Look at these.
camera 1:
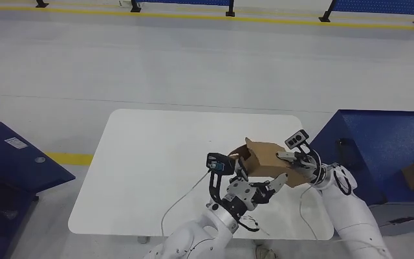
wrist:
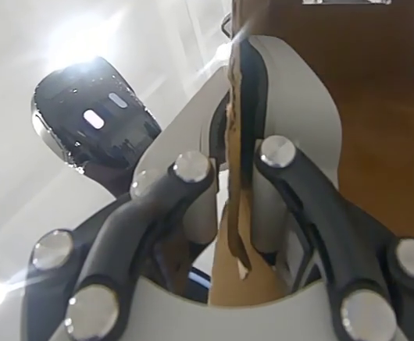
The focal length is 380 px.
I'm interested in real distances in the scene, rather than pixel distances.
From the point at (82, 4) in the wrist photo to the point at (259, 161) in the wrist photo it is 4.22 m.
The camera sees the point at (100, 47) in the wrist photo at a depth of 4.06 m.
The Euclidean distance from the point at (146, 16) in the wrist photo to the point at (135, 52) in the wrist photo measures 0.45 m.
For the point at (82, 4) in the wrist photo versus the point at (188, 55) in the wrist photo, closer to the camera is the point at (82, 4) in the wrist photo.
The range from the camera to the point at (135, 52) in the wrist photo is 4.34 m.
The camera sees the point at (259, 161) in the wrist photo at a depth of 0.09 m.
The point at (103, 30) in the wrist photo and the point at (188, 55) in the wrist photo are 1.25 m apart.
